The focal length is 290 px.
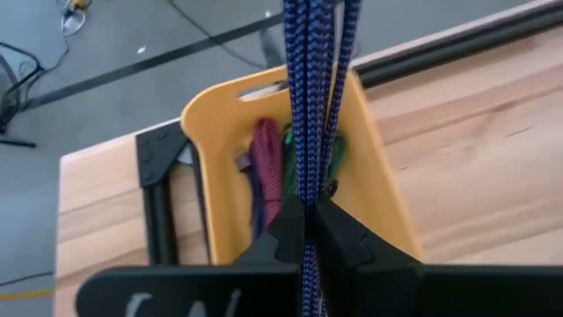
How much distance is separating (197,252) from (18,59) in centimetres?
214.4

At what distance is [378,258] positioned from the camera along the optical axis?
0.062m

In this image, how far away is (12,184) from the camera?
1.427 meters

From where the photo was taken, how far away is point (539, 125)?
0.874 feet

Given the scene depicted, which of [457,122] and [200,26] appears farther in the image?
[200,26]

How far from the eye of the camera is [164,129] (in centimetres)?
30.6

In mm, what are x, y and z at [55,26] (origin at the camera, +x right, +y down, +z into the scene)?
(-1449, -852, 1789)

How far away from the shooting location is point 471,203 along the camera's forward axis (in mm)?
251

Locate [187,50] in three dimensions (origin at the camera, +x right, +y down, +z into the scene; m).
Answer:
(-0.523, -0.600, 1.542)

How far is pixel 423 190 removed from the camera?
26.1 centimetres

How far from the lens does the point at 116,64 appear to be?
5.239ft

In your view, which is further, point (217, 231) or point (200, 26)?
point (200, 26)

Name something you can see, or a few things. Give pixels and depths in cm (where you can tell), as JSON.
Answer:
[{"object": "clamped blue cable", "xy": [310, 97]}, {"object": "yellow bin", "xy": [215, 167], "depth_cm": 27.3}]

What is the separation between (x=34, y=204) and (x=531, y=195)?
1.820 meters

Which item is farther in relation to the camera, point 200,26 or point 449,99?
point 200,26

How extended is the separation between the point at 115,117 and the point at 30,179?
520 millimetres

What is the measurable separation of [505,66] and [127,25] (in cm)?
195.4

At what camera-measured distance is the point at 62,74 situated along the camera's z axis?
163.7 centimetres
